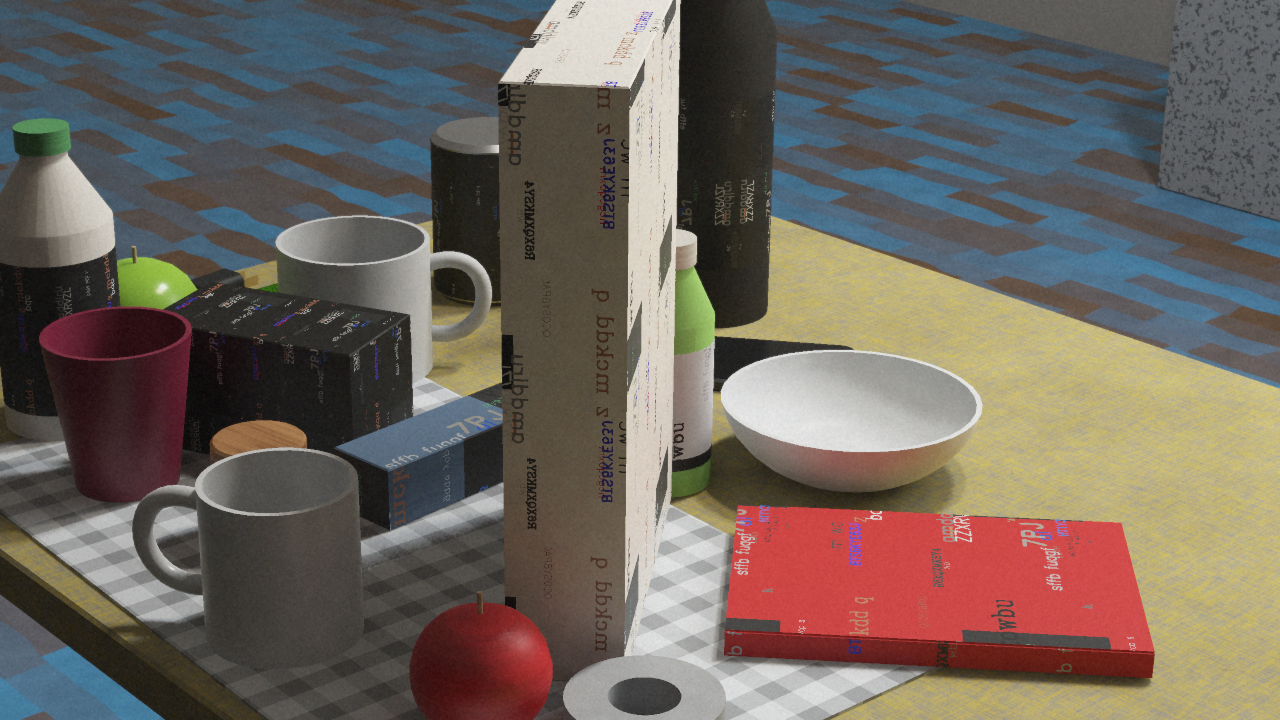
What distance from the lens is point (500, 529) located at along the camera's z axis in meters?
1.151

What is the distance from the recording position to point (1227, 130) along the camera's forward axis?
364.6cm

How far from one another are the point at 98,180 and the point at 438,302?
7.993 feet

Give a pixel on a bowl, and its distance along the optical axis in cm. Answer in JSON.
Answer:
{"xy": [850, 417], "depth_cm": 127.0}

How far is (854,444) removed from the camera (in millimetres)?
1250

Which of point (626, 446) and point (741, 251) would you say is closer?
point (626, 446)

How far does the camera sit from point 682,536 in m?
1.145

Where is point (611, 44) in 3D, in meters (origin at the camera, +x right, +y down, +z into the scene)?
(-0.012, -0.137, 0.965)

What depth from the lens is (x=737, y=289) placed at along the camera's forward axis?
4.656 ft

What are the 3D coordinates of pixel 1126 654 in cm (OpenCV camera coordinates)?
(22.2, 13.4, 101.3)

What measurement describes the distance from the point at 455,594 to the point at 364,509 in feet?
0.319

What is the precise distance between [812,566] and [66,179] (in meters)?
0.463

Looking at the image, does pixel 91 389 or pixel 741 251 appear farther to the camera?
pixel 741 251

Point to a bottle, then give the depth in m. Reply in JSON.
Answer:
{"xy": [47, 266], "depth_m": 1.209}

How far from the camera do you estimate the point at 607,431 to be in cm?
95.8

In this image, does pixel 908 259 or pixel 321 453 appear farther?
pixel 908 259

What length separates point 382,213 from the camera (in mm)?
3608

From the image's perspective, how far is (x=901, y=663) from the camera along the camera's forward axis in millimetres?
1025

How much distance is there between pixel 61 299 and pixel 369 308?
0.551 ft
